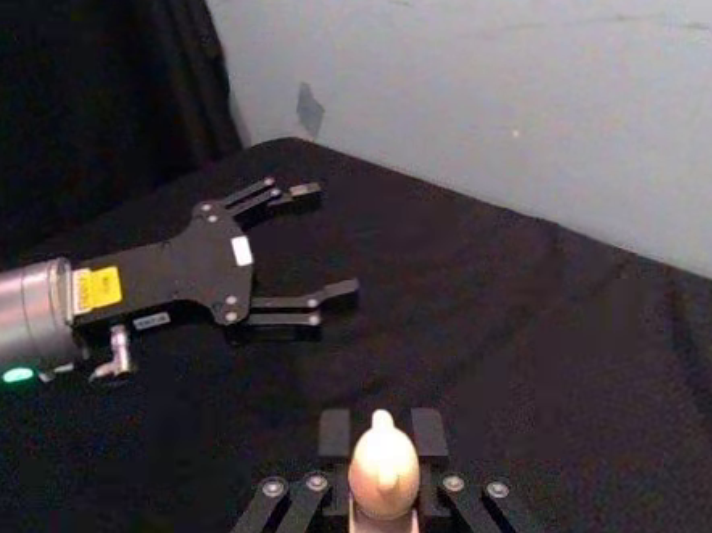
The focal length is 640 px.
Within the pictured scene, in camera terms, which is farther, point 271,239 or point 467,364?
point 271,239

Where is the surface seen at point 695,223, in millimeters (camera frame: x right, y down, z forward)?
(238, -31, 442)

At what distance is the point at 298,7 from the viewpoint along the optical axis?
69.9 cm

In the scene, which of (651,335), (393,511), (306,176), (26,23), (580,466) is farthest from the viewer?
(26,23)

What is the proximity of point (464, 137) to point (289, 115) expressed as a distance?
32.9cm

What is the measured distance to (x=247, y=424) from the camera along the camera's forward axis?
42.6cm

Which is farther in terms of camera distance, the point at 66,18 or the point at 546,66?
the point at 66,18

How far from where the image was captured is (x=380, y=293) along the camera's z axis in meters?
0.516

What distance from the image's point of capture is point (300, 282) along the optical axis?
558 mm

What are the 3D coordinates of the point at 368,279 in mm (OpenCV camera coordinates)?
(10, 10, 538)

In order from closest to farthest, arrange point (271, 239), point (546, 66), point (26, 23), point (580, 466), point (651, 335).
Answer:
point (580, 466)
point (651, 335)
point (546, 66)
point (271, 239)
point (26, 23)

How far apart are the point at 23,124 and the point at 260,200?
0.602m

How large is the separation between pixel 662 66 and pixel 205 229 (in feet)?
1.010

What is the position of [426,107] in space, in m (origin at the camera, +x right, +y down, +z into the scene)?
(0.068, -0.156, 0.611)

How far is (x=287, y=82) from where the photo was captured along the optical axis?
80.6cm

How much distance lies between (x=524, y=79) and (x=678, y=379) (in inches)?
9.99

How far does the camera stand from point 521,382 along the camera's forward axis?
40.3cm

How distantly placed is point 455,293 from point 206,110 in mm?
588

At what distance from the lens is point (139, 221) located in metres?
0.744

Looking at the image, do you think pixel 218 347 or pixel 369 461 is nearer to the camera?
pixel 369 461

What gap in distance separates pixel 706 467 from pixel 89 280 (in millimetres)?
336

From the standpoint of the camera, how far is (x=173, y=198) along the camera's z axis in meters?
0.775

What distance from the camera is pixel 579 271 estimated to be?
480mm
